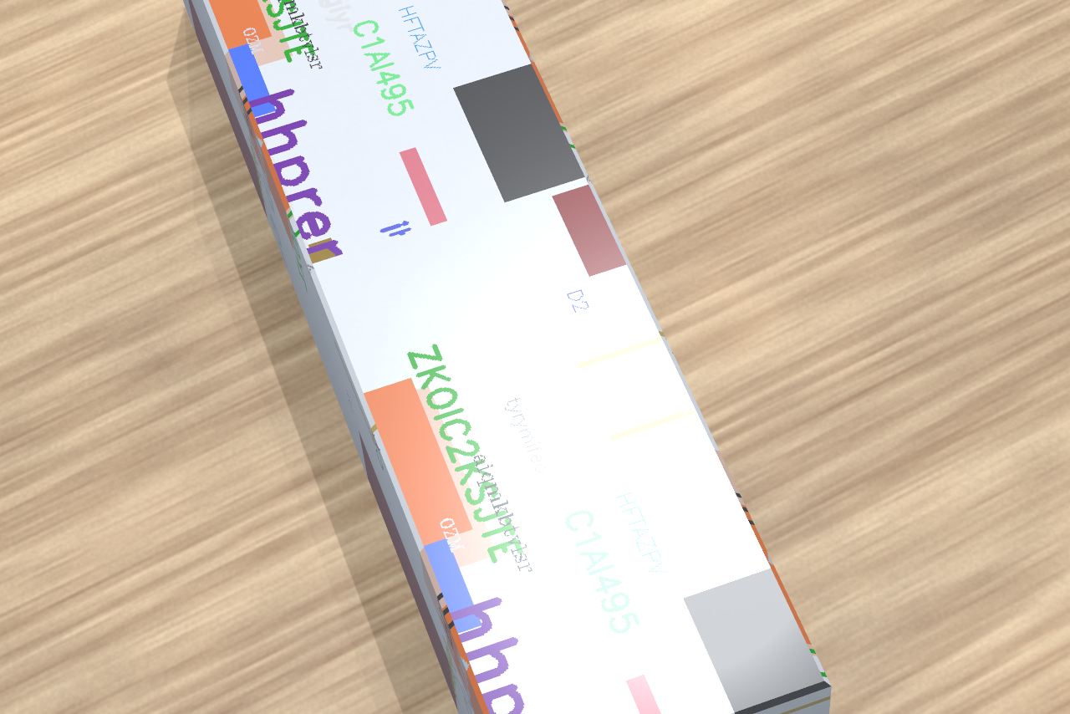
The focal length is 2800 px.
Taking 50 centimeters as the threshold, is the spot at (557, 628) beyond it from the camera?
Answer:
nope
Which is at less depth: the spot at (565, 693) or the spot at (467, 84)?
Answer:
spot at (565, 693)
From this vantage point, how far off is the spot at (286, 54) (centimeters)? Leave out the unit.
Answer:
47.5
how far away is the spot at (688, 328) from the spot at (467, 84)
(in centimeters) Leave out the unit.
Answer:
5.7
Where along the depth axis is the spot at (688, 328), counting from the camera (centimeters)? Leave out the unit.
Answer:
48.2
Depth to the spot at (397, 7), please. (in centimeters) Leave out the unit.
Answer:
47.9
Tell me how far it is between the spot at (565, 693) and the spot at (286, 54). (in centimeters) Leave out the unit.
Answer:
13.1
